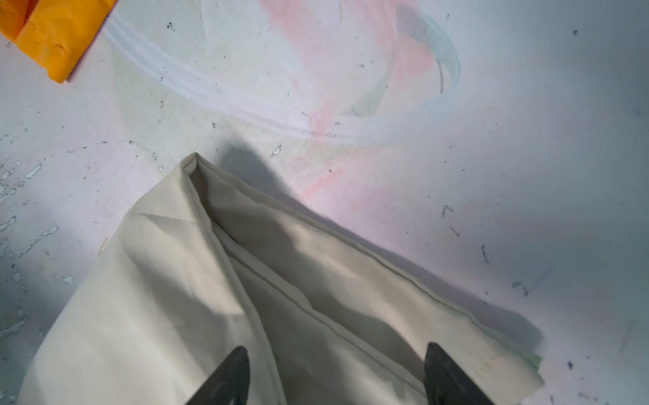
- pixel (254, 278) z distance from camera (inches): 5.9
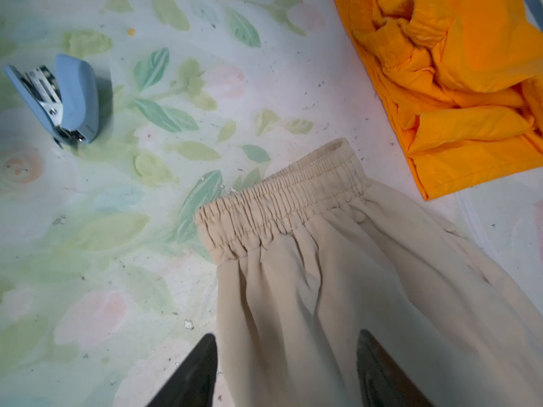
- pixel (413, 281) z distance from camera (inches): 7.3
